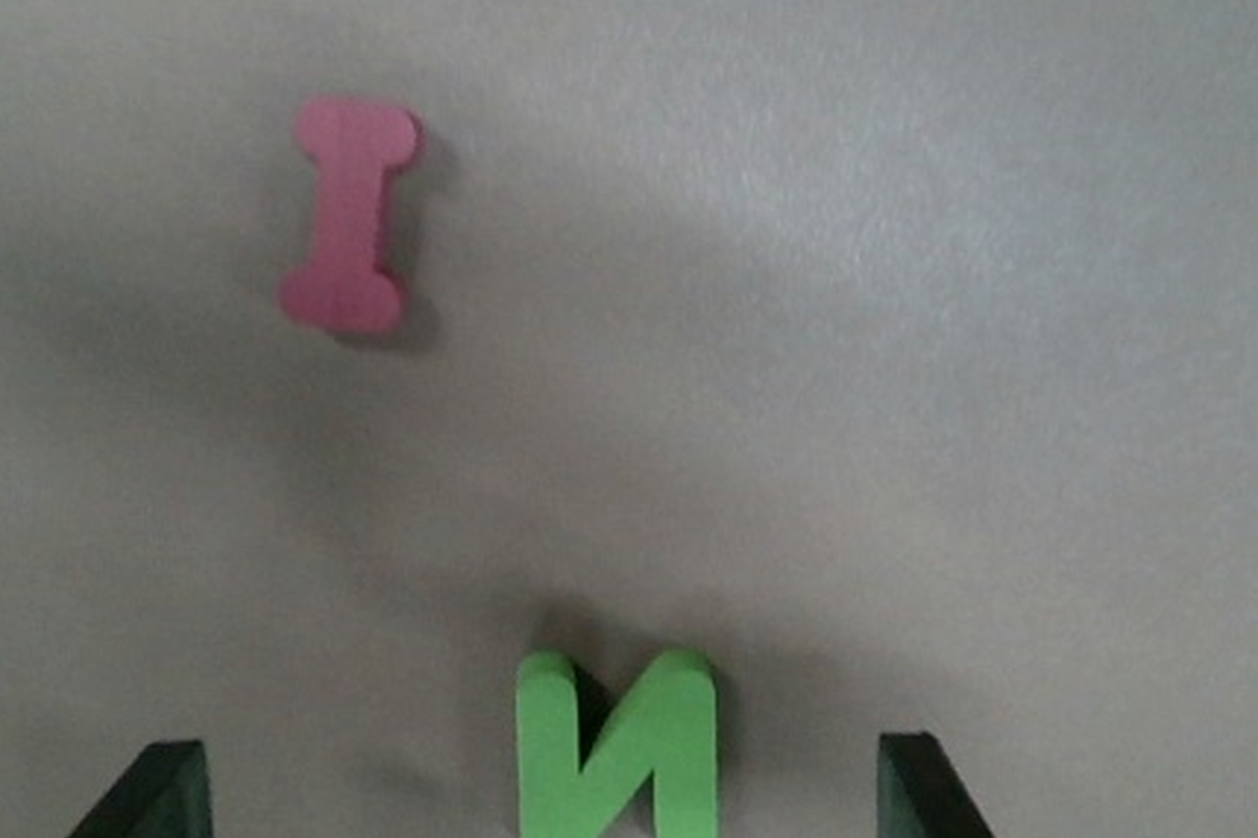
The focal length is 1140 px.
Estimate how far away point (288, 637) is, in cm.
17.1
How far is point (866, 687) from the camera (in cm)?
17.4
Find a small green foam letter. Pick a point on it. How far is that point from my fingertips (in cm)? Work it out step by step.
Where the fingertips would meet: pixel (546, 757), depth ≈ 16.4 cm
Small green foam letter: pixel (658, 736), depth ≈ 16.6 cm
Ahead = object depth - fingertip depth = 16.6 - 16.4 = 0.2 cm
Right of the fingertips ≈ 1.6 cm
Down from the fingertips ≈ -0.2 cm
Distance = sqrt(ahead^2 + right^2 + down^2) = sqrt(0.2^2 + 1.6^2 + (-0.2)^2) = 1.6 cm
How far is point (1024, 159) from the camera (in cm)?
16.6
